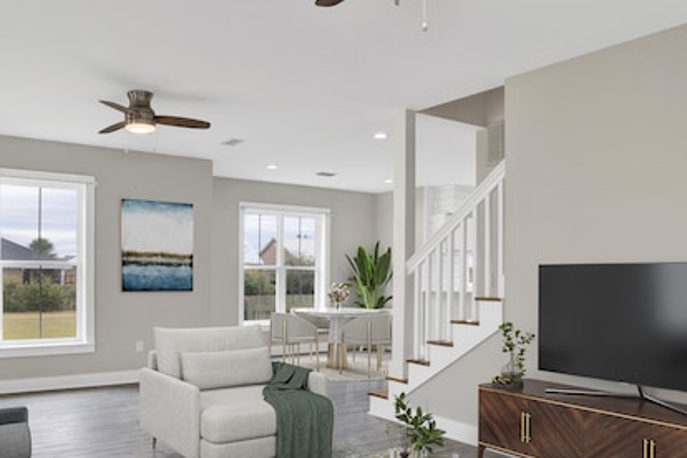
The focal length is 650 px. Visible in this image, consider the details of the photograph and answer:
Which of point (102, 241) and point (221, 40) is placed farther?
point (102, 241)

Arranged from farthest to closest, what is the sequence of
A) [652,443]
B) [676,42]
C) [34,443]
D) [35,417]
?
[35,417]
[34,443]
[676,42]
[652,443]

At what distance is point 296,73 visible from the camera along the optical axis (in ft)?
15.1

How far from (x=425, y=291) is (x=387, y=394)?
0.99m

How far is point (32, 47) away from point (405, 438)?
3212 mm

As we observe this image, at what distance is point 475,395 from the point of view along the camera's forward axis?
4.79 metres

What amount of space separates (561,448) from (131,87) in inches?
150

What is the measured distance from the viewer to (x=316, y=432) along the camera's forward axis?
13.2 feet

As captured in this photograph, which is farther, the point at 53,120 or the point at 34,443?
the point at 53,120

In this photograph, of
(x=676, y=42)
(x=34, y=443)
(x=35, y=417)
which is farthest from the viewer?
(x=35, y=417)

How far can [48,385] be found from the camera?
22.0ft

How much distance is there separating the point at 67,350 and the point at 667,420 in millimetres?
5841

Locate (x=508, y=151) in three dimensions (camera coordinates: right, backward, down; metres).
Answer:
(1.17, -4.74, -0.54)

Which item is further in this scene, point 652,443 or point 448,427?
point 448,427

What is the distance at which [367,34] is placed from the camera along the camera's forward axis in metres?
3.86

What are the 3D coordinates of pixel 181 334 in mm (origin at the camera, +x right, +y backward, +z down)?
(-1119, -4451, 729)

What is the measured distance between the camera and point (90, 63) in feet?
14.3

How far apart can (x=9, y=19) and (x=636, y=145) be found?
365 centimetres

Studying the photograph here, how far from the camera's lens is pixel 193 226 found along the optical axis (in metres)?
7.79

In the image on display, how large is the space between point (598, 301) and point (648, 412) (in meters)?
0.69

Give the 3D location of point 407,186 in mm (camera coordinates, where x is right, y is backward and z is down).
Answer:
(529, -5515, -348)

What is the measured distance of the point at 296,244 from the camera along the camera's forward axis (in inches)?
404

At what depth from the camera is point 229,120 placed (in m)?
5.92
